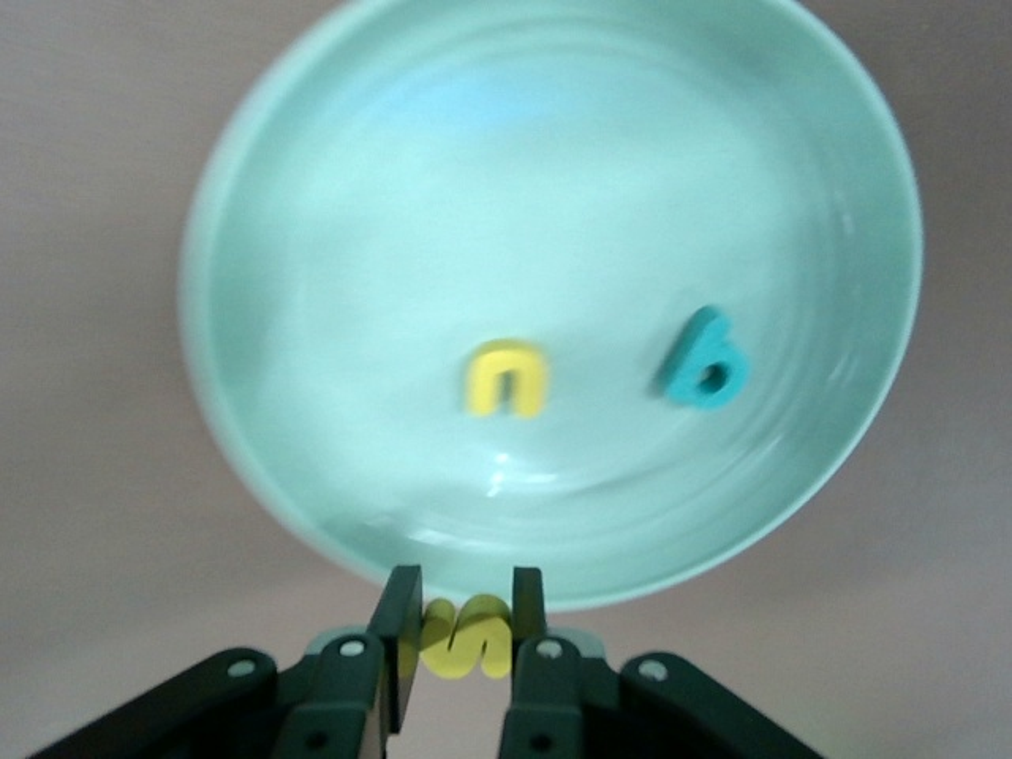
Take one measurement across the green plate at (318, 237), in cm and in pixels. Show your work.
True size: about 21.2 cm
Edges: (181, 305), (916, 305)
Apparent size = 916 - 181 = 735 px
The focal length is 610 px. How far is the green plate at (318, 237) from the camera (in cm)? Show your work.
Distance = focal length * true size / apparent size = 610 * 21.2 / 735 = 17.6 cm
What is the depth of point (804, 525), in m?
0.245
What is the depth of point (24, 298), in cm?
17.9
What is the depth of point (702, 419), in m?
0.210
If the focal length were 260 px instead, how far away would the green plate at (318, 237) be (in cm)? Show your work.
Distance = focal length * true size / apparent size = 260 * 21.2 / 735 = 7.5 cm
